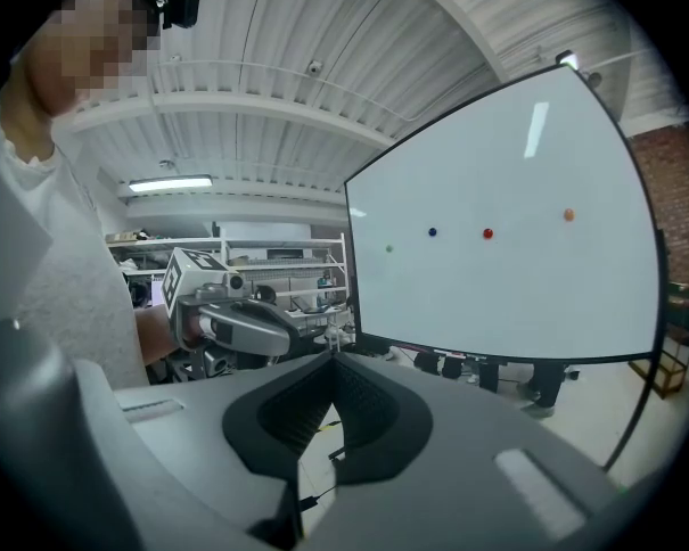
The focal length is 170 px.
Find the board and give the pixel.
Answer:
(510, 292)

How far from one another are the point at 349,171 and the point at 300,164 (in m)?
0.839

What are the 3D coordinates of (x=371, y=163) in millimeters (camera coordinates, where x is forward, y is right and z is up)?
(802, 148, 590)

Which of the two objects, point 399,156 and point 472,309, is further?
point 399,156

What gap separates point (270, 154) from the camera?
6.326ft

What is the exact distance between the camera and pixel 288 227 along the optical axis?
150.50 inches

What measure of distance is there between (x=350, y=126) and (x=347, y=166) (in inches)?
36.89

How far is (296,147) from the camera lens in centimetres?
191.2

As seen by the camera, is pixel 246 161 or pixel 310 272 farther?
pixel 310 272

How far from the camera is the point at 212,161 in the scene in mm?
1709

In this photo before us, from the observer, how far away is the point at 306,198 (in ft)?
10.100

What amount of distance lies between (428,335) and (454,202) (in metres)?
0.510

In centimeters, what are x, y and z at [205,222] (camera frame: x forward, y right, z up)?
(268.7, -270.5, 102.8)

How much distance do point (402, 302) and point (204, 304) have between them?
702 millimetres

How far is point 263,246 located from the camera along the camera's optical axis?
2.853 meters

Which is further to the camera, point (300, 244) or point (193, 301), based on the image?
point (300, 244)

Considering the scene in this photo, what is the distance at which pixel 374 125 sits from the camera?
1778mm

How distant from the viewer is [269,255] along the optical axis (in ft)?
10.905
